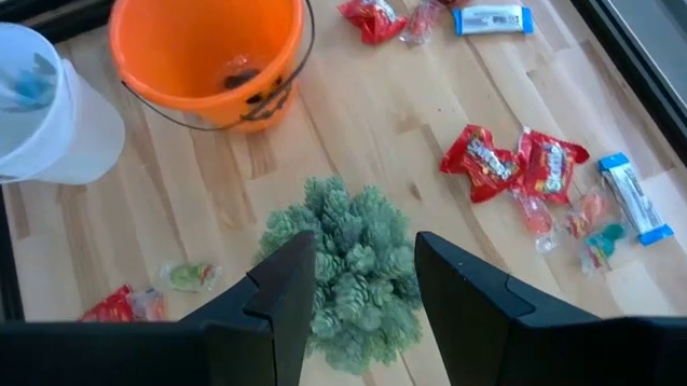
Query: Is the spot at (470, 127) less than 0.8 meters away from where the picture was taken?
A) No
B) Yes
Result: B)
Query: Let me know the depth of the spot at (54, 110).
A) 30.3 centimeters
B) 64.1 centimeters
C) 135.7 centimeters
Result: A)
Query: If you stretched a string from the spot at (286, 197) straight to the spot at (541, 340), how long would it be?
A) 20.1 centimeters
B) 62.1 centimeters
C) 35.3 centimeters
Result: C)
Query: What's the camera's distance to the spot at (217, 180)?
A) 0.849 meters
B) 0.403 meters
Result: B)
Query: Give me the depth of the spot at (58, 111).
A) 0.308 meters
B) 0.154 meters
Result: A)
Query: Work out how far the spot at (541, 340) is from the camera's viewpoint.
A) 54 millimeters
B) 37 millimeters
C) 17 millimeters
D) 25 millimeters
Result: A)
